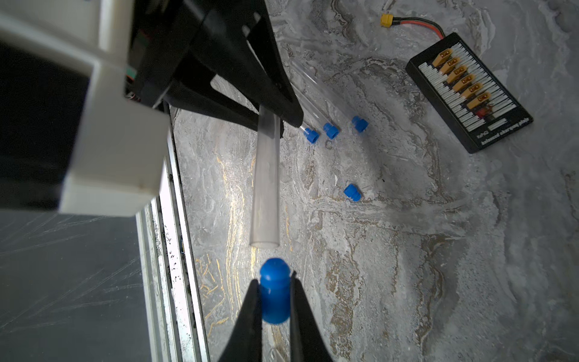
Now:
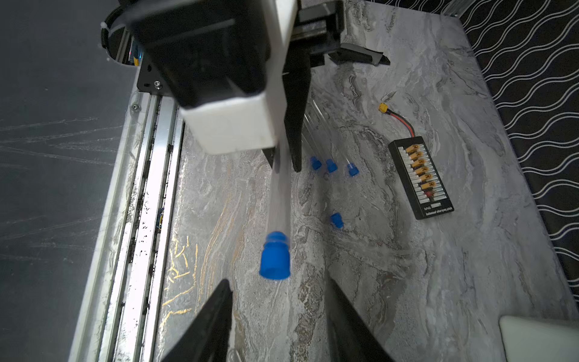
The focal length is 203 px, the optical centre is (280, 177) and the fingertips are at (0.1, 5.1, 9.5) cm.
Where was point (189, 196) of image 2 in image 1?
[198, 217]
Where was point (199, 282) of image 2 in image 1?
[228, 292]
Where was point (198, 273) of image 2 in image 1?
[225, 285]
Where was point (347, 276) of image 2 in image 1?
[381, 253]
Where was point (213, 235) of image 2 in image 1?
[228, 246]
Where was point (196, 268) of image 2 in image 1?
[222, 280]
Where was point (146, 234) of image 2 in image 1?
[175, 262]
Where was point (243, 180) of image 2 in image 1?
[241, 184]
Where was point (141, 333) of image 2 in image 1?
[196, 343]
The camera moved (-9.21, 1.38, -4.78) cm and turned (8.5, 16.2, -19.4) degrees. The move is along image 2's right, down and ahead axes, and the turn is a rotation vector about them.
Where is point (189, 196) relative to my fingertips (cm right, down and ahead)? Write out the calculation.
Match in image 1: (198, 217)
Lens distortion: small
Without the rotation = (198, 217) rotated by (-8.5, -16.2, 19.4) degrees = (99, 212)
Disparity in x = 99 - 189 = -90 px
Pixels from centre = 99 - 280 = -181 px
Depth = (focal length * move right - pixels from centre * move ahead) / disparity = (203 * (-9.21) - (-181) * (-4.78)) / (-90) = (-1869.63 - 865.18) / (-90) = -2734.81 / (-90) = 30.4 cm
Right of the camera ~ -13.6 cm
Down from the camera ~ 2.6 cm
Offset = (right, down, depth) - fingertips = (-13.6, 2.6, 30.4) - (0.1, 5.1, 9.5) = (-13.7, -2.5, 20.9) cm
Is that point where the fingertips would close? no
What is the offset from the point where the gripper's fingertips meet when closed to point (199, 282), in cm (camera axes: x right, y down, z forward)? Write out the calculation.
Match in image 1: (228, 292)
Lens distortion: small
Without the rotation = (228, 292) rotated by (-8.5, -16.2, 19.4) degrees = (97, 317)
Disparity in x = 97 - 199 = -102 px
Pixels from centre = 97 - 280 = -183 px
Depth = (focal length * move right - pixels from centre * move ahead) / disparity = (203 * (-9.21) - (-183) * (-4.78)) / (-102) = (-1869.63 - 874.74) / (-102) = -2744.37 / (-102) = 26.9 cm
Right of the camera ~ -10.8 cm
Down from the camera ~ 12.9 cm
Offset = (right, down, depth) - fingertips = (-10.8, 12.9, 26.9) - (0.1, 5.1, 9.5) = (-10.9, 7.8, 17.4) cm
Is that point where the fingertips would close? no
